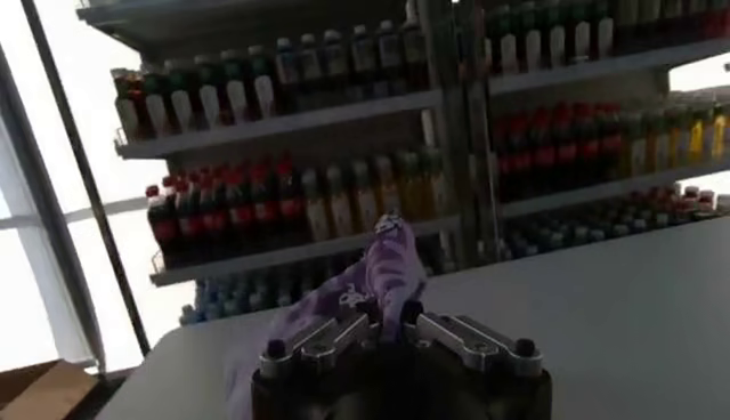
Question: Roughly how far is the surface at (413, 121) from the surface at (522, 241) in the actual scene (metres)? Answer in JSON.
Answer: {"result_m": 0.58}

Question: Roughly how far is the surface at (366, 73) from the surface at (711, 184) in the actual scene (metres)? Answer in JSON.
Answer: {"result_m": 1.46}

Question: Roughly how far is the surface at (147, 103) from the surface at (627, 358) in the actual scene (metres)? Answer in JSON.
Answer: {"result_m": 1.14}

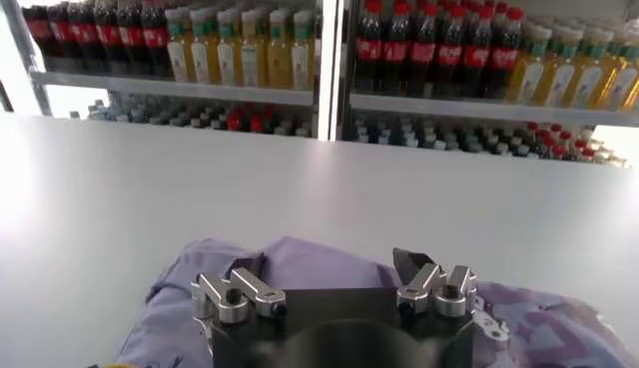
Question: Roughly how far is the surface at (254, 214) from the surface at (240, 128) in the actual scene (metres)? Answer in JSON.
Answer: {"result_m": 0.83}

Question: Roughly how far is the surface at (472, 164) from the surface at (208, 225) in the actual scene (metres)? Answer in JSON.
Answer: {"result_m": 0.32}

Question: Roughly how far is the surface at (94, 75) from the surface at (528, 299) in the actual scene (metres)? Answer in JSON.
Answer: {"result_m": 1.23}

